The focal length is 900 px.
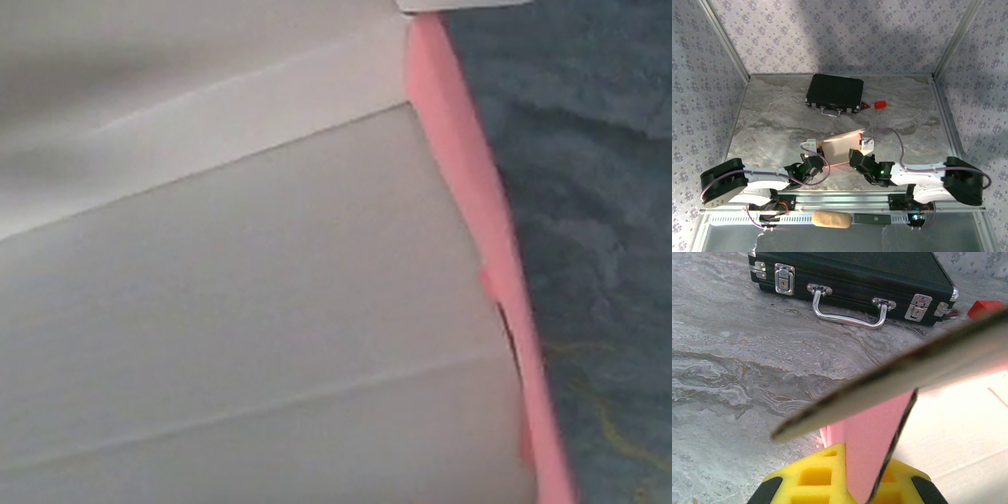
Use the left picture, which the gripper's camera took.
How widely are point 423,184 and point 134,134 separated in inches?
2.66

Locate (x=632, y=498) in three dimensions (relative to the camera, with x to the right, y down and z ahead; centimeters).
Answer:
(5.4, 4.6, 17.7)

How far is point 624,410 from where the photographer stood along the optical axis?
0.607 ft

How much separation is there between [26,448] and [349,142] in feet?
0.347

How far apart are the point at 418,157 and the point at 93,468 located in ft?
0.341

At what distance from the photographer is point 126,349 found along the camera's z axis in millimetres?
208

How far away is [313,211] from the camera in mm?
214

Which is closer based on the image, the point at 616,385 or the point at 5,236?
the point at 616,385

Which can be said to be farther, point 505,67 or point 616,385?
point 505,67

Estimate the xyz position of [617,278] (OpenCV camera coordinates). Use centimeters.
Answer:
(5.8, 0.5, 19.8)

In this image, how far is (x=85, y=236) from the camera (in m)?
0.223

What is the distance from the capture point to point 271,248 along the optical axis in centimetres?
21.2

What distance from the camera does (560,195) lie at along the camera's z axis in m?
0.210

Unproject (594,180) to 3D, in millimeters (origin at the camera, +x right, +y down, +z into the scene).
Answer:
(57, -16, 210)

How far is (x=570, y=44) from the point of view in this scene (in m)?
0.229

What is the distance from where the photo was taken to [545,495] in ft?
0.574

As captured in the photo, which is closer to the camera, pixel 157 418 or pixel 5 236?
pixel 157 418

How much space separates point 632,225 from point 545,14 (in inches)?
2.49

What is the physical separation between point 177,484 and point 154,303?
0.143 feet

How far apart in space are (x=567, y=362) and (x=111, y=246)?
0.109 meters

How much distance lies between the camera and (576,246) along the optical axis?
0.203 m
